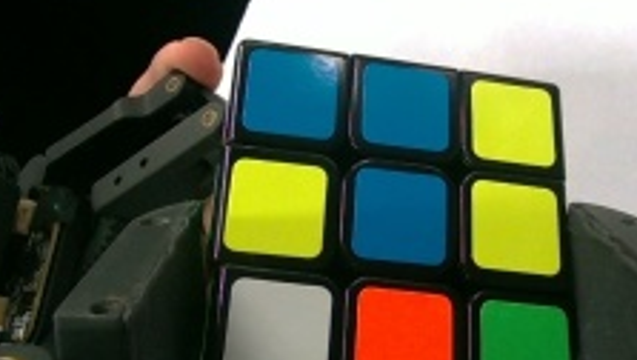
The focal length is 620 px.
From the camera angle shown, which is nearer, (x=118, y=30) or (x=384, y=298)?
(x=384, y=298)

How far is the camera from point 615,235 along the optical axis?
8.3 cm

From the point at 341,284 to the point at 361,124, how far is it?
25 mm

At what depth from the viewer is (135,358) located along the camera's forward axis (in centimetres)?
6.4

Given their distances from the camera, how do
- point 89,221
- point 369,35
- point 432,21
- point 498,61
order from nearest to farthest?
point 89,221 < point 498,61 < point 432,21 < point 369,35

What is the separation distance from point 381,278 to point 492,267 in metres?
0.02

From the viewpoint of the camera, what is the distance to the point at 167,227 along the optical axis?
0.08 meters

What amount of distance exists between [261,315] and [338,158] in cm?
2.6

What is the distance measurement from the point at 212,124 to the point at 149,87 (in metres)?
0.04

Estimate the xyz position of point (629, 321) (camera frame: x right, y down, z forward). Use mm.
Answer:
(39, 18, 75)

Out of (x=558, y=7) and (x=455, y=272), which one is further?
(x=558, y=7)

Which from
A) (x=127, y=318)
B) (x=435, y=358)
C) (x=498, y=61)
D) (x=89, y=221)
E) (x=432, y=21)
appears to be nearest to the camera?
(x=127, y=318)

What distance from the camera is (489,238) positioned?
9.0cm

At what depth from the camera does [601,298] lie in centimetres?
8.3

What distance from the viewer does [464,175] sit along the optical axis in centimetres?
9.4

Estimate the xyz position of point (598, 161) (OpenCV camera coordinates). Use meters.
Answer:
(0.072, -0.005, 0.157)

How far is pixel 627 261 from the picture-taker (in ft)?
0.25

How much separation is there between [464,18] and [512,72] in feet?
0.15

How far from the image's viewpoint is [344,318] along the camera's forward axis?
0.09 meters

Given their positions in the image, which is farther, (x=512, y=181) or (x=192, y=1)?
(x=192, y=1)

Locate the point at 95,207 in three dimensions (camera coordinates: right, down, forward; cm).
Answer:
(-6.3, 0.8, 17.7)

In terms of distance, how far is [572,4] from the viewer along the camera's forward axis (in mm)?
187
